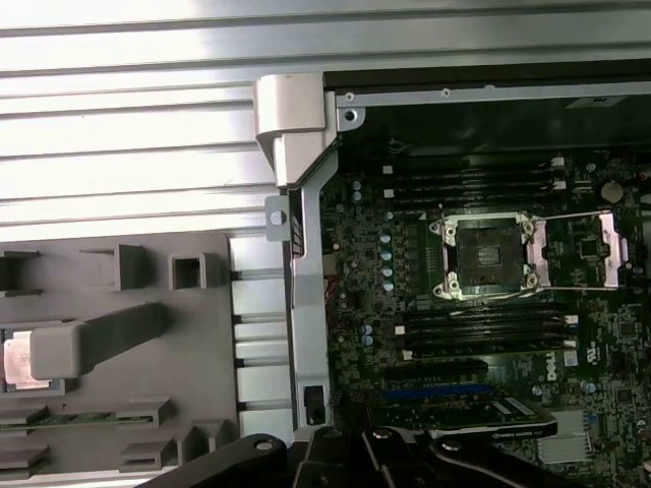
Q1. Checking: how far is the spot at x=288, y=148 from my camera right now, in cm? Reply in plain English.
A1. The camera is 21 cm from the spot at x=288, y=148.

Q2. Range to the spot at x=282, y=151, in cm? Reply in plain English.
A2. I'd estimate 21 cm.

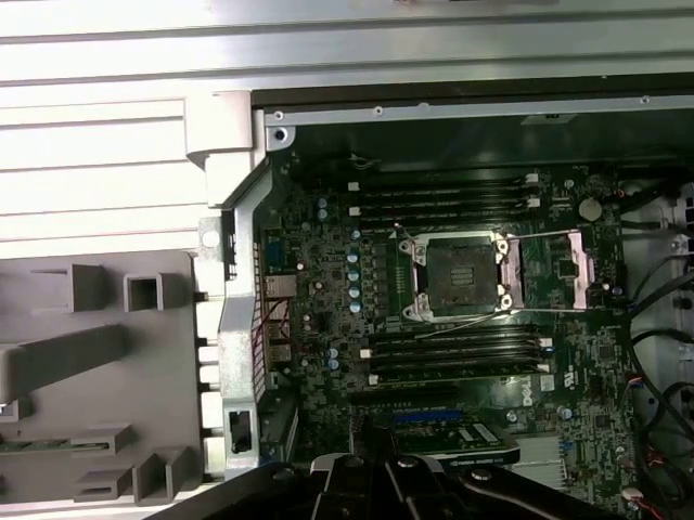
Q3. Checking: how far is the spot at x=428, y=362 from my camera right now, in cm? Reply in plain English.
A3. The camera is 36 cm from the spot at x=428, y=362.

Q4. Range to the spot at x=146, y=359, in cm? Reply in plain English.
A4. I'd estimate 37 cm.

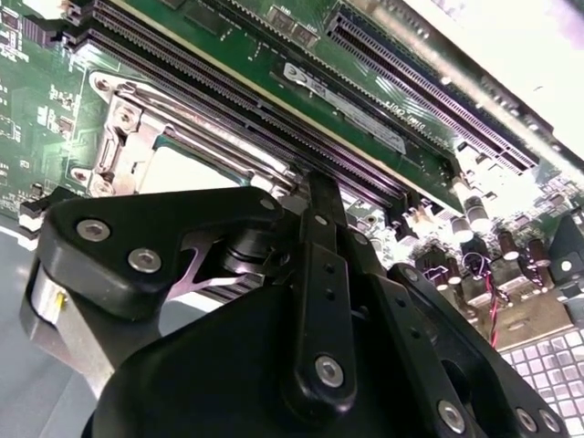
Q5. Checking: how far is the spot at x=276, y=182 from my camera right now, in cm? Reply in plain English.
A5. The camera is 16 cm from the spot at x=276, y=182.

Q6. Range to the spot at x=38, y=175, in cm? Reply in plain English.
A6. I'd estimate 18 cm.

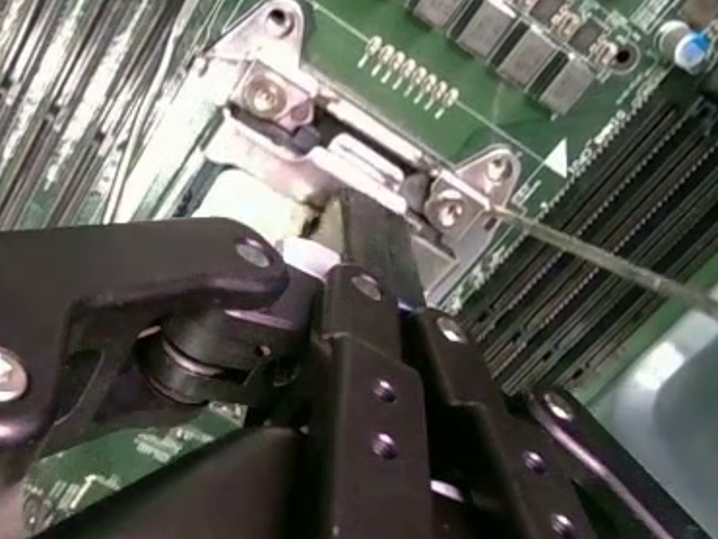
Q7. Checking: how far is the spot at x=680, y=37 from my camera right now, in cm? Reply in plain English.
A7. The camera is 15 cm from the spot at x=680, y=37.

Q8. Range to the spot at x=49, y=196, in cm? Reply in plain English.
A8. I'd estimate 16 cm.

